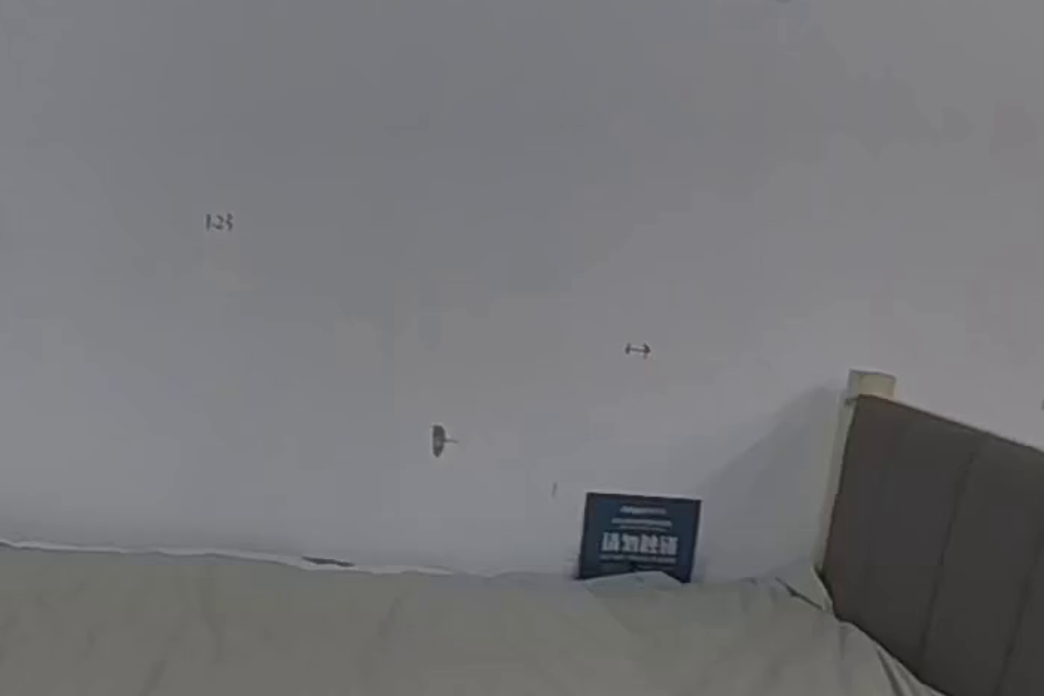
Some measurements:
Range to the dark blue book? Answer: approx. 1.272 meters
